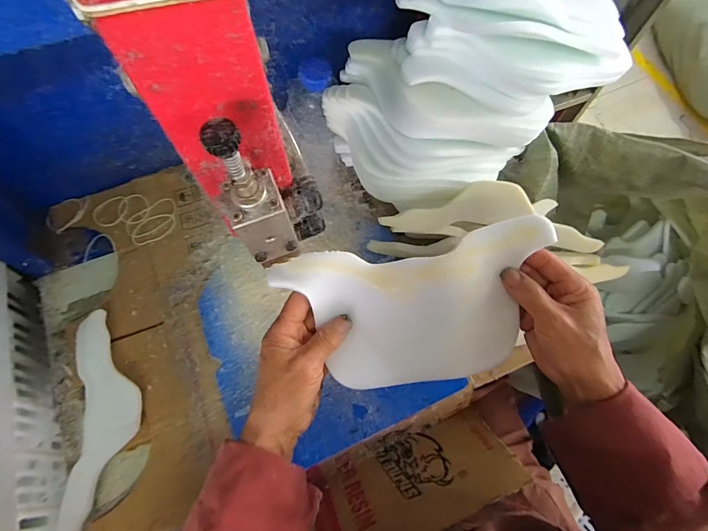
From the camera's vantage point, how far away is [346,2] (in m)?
0.50

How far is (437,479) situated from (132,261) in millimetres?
521

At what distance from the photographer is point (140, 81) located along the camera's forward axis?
0.556ft

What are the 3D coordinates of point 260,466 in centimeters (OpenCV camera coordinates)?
(-7.3, 15.9, 30.6)

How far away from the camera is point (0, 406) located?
1.401 ft

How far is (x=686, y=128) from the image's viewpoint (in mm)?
1499

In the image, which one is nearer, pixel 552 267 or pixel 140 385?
pixel 552 267

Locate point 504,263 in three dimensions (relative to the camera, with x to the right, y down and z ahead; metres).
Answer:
(0.141, -0.002, 0.352)

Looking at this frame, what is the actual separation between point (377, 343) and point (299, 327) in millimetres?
76

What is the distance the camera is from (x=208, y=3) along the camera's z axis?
152 millimetres

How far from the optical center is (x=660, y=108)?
5.033ft

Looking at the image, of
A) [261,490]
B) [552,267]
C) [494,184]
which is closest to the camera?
[261,490]

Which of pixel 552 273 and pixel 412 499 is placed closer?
pixel 552 273

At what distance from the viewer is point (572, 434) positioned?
347 millimetres

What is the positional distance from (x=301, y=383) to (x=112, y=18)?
26.6 cm

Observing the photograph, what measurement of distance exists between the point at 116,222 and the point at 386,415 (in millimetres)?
485

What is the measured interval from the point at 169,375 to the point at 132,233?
22.1 cm

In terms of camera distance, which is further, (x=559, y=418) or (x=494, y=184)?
(x=494, y=184)

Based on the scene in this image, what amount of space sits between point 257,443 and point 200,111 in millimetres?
256

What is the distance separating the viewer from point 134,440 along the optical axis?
0.48 metres

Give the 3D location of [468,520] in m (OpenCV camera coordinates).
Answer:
(0.137, 0.304, 0.455)

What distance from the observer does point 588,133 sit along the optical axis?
19.09 inches

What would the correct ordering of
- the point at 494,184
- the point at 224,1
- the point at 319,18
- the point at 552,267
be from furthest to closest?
the point at 319,18 > the point at 494,184 > the point at 552,267 > the point at 224,1
